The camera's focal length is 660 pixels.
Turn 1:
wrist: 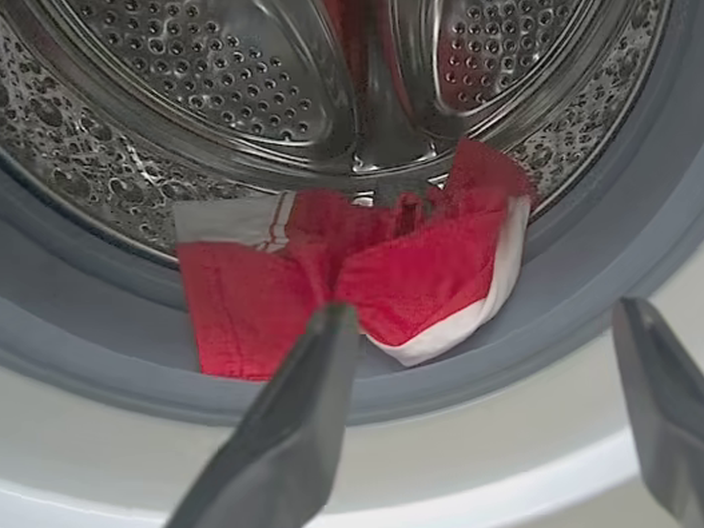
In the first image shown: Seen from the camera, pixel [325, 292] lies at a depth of 11.9in.
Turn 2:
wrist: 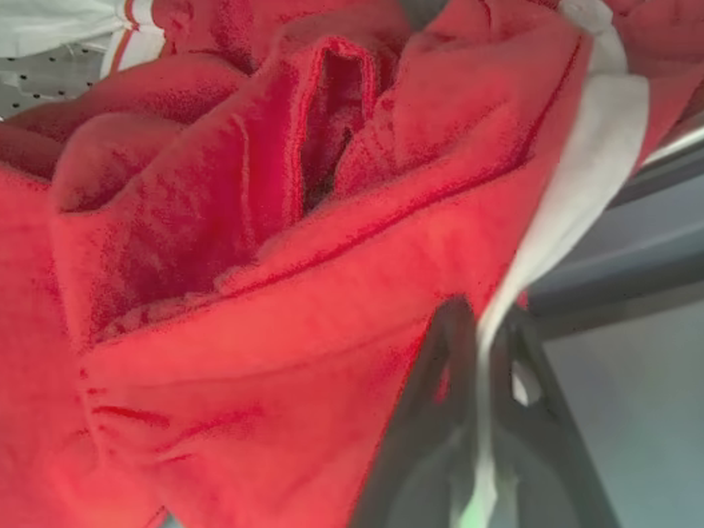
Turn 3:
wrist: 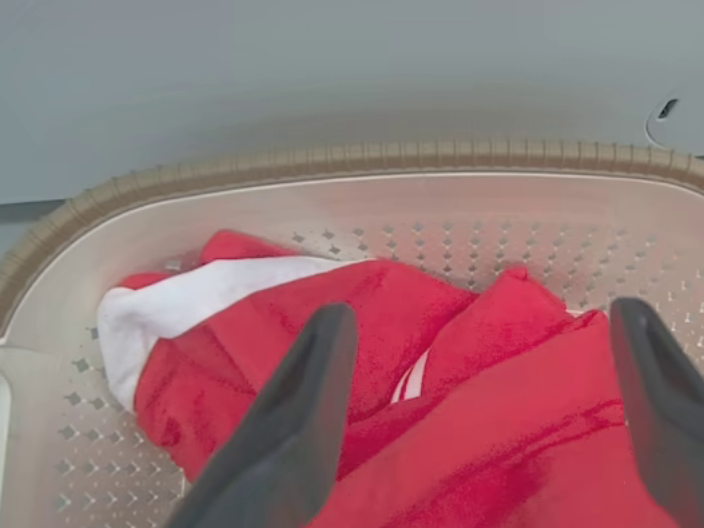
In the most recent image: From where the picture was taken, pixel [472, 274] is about 11.4in away.
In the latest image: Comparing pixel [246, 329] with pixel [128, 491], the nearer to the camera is pixel [246, 329].
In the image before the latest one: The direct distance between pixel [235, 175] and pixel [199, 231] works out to 0.6in.
